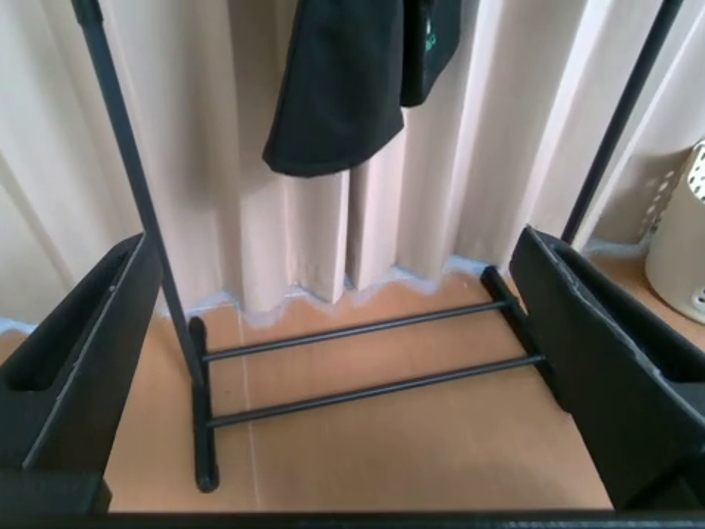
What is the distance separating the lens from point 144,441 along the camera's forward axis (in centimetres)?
98.0

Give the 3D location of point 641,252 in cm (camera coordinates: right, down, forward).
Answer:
(78.1, -3.4, 139.0)

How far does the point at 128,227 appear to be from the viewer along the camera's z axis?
1.012m

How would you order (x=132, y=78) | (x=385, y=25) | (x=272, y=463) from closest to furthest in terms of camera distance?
(x=385, y=25), (x=132, y=78), (x=272, y=463)

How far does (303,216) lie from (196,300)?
373 millimetres

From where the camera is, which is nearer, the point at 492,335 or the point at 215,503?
the point at 215,503

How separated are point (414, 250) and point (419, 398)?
375 millimetres

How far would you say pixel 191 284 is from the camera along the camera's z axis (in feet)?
3.839

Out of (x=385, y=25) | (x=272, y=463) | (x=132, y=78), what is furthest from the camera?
(x=272, y=463)

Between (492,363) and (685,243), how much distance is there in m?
0.517

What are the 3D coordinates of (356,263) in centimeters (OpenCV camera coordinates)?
(0.5, -0.2, 117.4)

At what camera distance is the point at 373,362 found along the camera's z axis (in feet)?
3.740

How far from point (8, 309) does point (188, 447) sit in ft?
1.975

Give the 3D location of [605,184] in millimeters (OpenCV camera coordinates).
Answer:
(589, -188, 1189)

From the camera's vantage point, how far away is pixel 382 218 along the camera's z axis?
1.131m

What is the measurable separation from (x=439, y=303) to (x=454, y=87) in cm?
55.8

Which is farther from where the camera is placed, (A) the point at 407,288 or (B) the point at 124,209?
(A) the point at 407,288

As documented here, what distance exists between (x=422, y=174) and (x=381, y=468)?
624 mm

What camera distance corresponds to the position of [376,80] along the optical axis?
0.497 metres

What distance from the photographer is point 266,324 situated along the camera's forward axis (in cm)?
121.2

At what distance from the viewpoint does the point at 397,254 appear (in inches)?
50.31

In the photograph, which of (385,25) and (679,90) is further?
(679,90)

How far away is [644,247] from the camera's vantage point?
4.552ft
